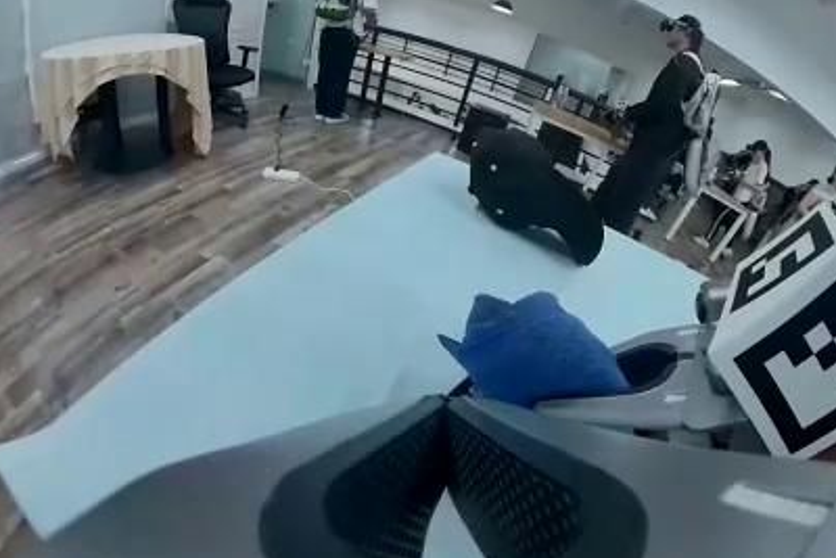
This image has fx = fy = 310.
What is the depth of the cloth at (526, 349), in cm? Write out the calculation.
True span: about 9.9 cm
Endpoints: (451, 354), (605, 344)
Span in the image = sqrt((605 - 451)^2 + (354 - 344)^2) = 154 px
Distance = focal length * true span / span in the image = 310 * 9.9 / 154 = 19.9 cm
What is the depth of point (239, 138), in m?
2.057
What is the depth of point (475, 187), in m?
0.482
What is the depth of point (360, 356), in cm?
24.2
